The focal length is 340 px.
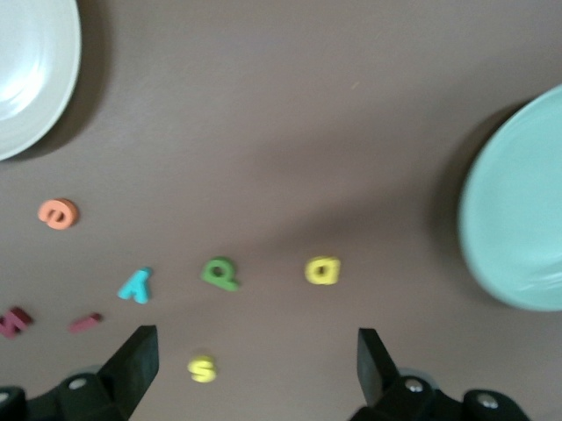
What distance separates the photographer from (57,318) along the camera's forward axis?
0.314 m

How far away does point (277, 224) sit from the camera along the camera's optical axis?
299 millimetres

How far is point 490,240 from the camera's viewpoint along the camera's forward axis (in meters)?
0.302

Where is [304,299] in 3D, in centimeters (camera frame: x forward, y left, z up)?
(32.0, -2.0, -8.3)

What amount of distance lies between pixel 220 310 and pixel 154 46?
231 millimetres

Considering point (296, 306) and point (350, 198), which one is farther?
point (296, 306)

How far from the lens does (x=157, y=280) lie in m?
0.308

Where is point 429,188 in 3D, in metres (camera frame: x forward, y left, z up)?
(0.296, -0.128, 0.021)

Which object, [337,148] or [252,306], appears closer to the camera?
[337,148]

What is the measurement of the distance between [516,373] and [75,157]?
475 mm

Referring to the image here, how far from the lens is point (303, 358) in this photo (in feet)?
1.108

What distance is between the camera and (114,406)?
9.2cm

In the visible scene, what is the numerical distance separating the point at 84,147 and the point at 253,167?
138 millimetres

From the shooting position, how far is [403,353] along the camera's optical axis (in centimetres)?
34.1

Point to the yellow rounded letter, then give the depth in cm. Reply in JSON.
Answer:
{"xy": [322, 271], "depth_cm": 31.0}

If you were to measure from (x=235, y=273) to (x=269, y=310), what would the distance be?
0.049 metres

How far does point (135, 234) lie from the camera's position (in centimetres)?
29.6
